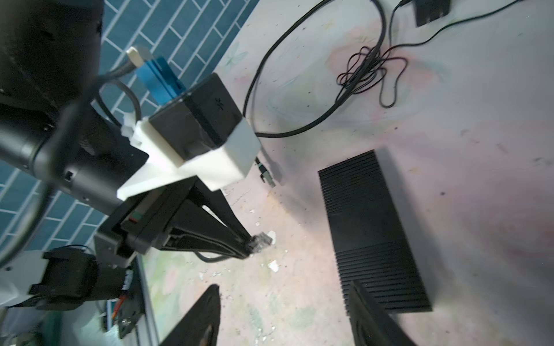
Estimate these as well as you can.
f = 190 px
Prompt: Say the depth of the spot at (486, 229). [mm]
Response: 162 mm

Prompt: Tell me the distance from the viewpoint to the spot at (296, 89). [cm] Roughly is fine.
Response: 35 cm

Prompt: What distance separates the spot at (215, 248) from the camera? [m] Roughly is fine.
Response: 0.14 m

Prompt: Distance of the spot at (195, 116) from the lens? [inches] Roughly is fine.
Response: 3 in

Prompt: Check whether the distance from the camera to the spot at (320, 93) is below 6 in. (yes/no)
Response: no

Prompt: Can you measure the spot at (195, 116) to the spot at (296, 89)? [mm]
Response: 311 mm

